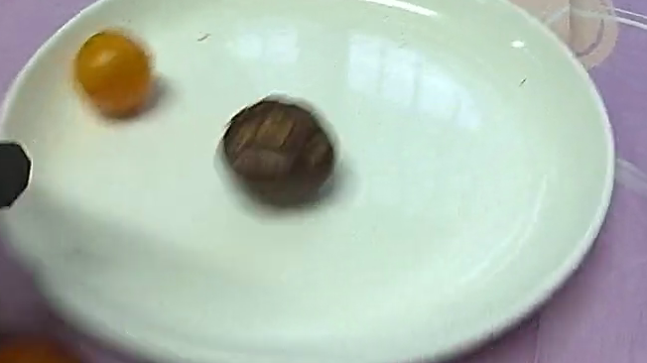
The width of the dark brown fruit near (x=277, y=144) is 1.5 inches.
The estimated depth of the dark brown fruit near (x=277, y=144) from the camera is 8.8 inches.
